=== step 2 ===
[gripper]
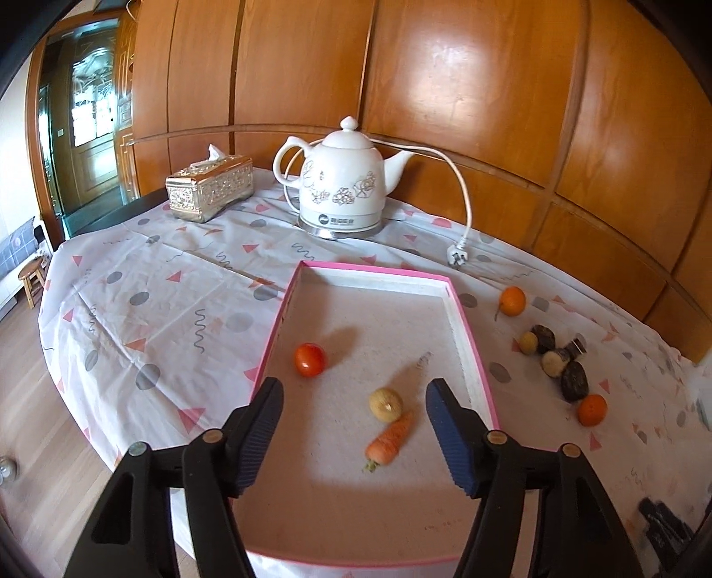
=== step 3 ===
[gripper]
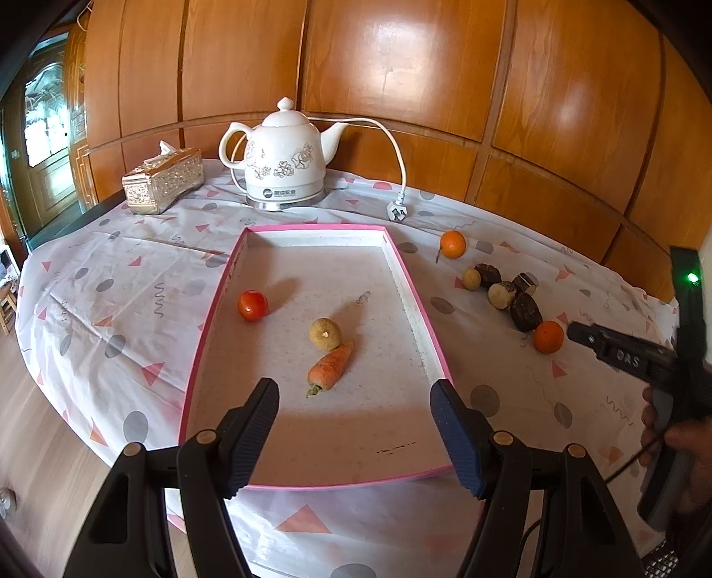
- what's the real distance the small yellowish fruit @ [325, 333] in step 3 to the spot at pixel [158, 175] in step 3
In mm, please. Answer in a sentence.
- The direct distance between the small yellowish fruit @ [325, 333] in step 3 and the spot at pixel [158, 175] in step 3 works out to 486 mm.
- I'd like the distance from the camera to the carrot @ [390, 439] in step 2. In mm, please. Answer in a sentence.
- The carrot @ [390, 439] in step 2 is at a depth of 179 mm.
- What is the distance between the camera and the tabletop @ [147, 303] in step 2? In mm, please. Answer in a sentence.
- Along the camera's viewing axis, the tabletop @ [147, 303] in step 2 is 280 mm out.
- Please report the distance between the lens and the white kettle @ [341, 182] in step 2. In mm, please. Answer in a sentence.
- The camera is separated from the white kettle @ [341, 182] in step 2 by 377 mm.
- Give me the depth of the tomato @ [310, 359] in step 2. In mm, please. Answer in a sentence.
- The z-distance from the camera to the tomato @ [310, 359] in step 2 is 221 mm.
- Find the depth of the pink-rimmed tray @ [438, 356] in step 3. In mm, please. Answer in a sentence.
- The camera is separated from the pink-rimmed tray @ [438, 356] in step 3 by 205 mm.
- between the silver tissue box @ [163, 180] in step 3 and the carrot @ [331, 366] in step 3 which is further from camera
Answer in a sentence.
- Of the two, the silver tissue box @ [163, 180] in step 3 and the carrot @ [331, 366] in step 3, the farther is the silver tissue box.
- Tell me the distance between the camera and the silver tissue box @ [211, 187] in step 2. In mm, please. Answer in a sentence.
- From where the picture was taken, the silver tissue box @ [211, 187] in step 2 is about 433 mm away.
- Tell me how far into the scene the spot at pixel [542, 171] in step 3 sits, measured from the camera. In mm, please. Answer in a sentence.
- The estimated depth of the spot at pixel [542, 171] in step 3 from the camera is 398 mm.
